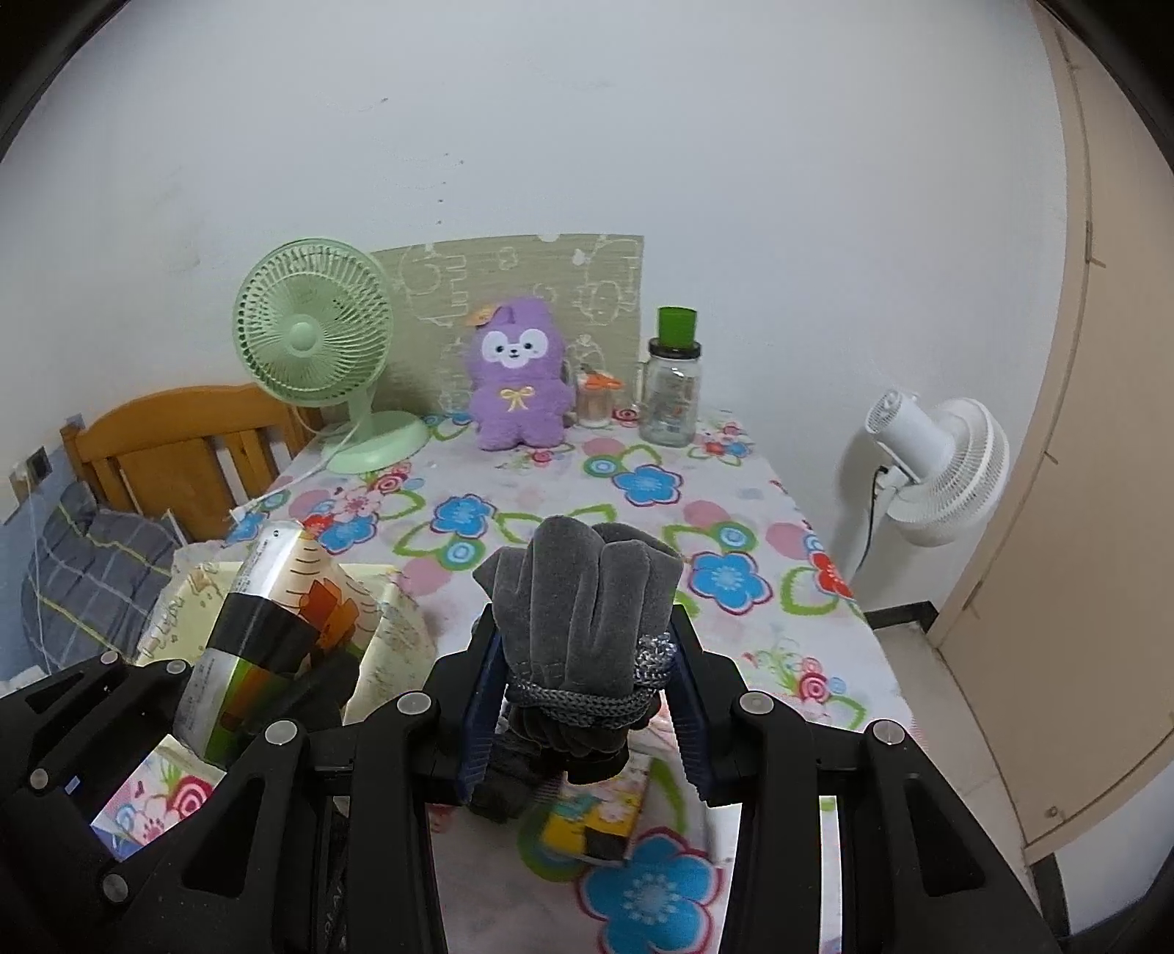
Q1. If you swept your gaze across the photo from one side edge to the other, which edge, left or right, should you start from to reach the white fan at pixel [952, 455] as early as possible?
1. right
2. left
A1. 1

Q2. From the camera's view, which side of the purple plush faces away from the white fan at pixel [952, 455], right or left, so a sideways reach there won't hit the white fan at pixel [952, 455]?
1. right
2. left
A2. 2

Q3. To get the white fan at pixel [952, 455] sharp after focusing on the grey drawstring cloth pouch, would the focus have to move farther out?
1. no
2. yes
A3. 2

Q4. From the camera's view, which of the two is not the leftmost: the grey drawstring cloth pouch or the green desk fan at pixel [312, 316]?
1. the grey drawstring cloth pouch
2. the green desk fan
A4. 1

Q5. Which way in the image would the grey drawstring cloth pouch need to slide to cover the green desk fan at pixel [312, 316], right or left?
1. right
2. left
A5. 2

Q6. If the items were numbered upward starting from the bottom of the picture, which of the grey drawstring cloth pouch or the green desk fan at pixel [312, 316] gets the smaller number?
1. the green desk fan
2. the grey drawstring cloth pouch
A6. 2

